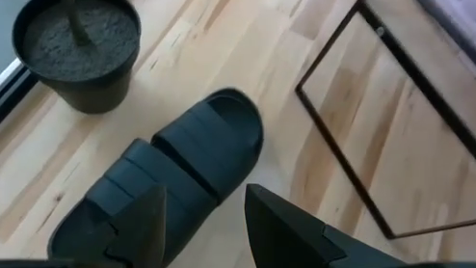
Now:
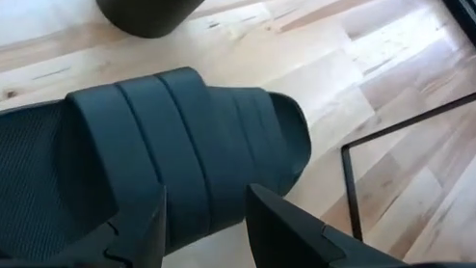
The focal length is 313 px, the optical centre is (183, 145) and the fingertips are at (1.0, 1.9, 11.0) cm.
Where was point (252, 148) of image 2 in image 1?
[210, 154]
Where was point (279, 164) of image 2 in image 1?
[236, 149]
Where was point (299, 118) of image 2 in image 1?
[240, 102]
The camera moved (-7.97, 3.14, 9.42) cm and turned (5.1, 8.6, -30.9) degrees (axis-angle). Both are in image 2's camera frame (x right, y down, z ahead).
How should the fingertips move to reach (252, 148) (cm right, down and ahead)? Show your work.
Match in image 1: (210, 154)
Lens distortion: small
Without the rotation = (210, 154) rotated by (-5.1, -8.6, 30.9) degrees = (149, 181)
Shift in x = 149 - 252 = -103 px
Pixels from centre = 149 - 183 = -34 px
Depth = (focal length * move right - pixels from centre * move ahead) / shift = (313 * (-7.97) - (-34) * 9.42) / (-103) = (-2494.61 - (-320.28)) / (-103) = -2174.33 / (-103) = 21.1 cm
Right of the camera = (x - centre x) * depth / focal length = (252 - 183) * 21.1 / 313 = 4.7 cm
Down from the camera = (y - centre y) * depth / focal length = (148 - 145) * 21.1 / 313 = 0.2 cm
From the fingertips = (right, down, depth) - fingertips = (4.7, 0.2, 21.1) - (1.0, 1.9, 11.0) = (3.7, -1.7, 10.1) cm
Between the fingers? no
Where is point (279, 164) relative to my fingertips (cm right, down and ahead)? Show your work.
Match in image 1: (236, 149)
Lens distortion: small
Without the rotation = (236, 149) rotated by (-5.1, -8.6, 30.9) degrees = (174, 190)
Shift in x = 174 - 279 = -105 px
Pixels from centre = 174 - 183 = -9 px
Depth = (focal length * move right - pixels from centre * move ahead) / shift = (313 * (-7.97) - (-9) * 9.42) / (-105) = (-2494.61 - (-84.78)) / (-105) = -2409.83 / (-105) = 23.0 cm
Right of the camera = (x - centre x) * depth / focal length = (279 - 183) * 23.0 / 313 = 7.1 cm
Down from the camera = (y - centre y) * depth / focal length = (164 - 145) * 23.0 / 313 = 1.4 cm
From the fingertips = (right, down, depth) - fingertips = (7.1, 1.4, 23.0) - (1.0, 1.9, 11.0) = (6.1, -0.5, 12.0) cm
Between the fingers? no
